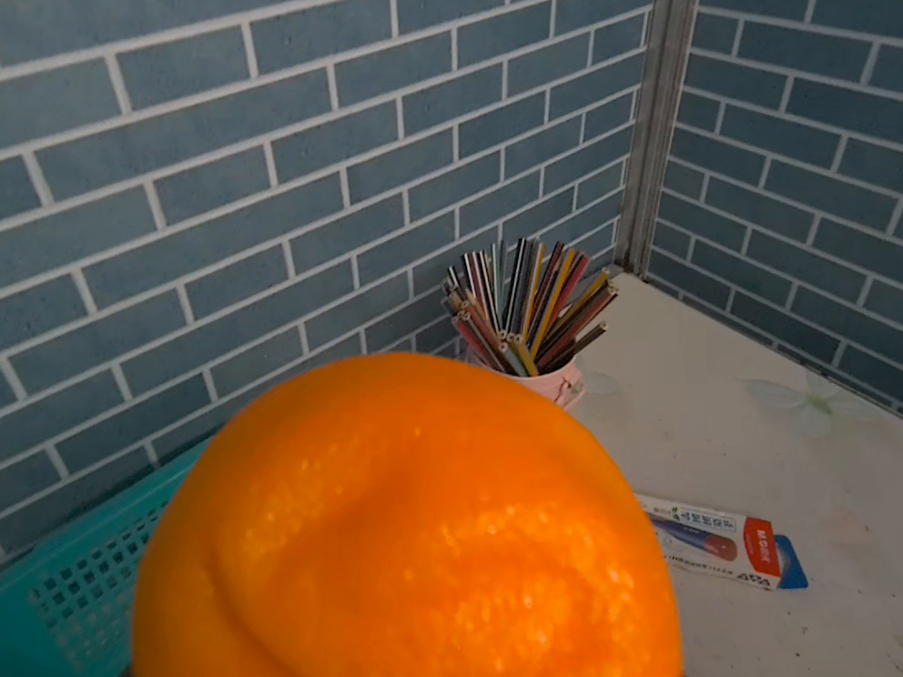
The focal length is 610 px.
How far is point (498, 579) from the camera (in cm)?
6.4
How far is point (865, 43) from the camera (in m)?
0.556
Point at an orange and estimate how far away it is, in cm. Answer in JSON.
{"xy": [407, 604], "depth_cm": 6.2}
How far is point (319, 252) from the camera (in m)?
0.539
